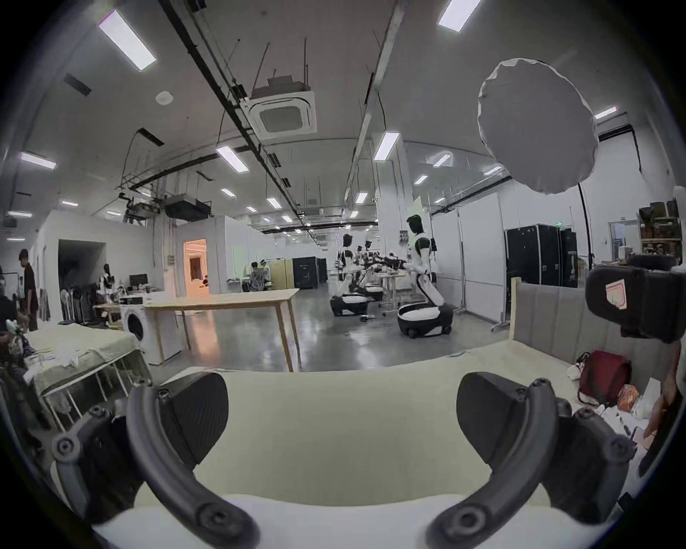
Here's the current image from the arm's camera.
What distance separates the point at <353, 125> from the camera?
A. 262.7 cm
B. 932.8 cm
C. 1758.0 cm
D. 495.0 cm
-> D. 495.0 cm
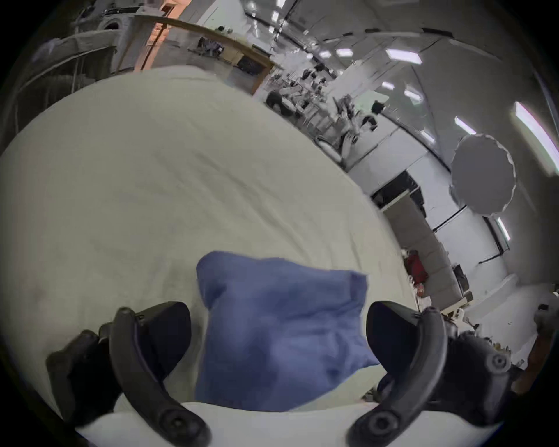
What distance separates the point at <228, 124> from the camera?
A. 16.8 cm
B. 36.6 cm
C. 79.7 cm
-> B. 36.6 cm
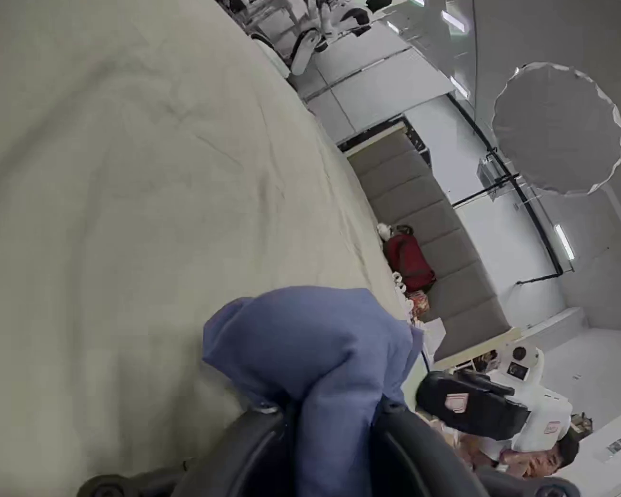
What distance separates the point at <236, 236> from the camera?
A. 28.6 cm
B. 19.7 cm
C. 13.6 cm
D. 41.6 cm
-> B. 19.7 cm
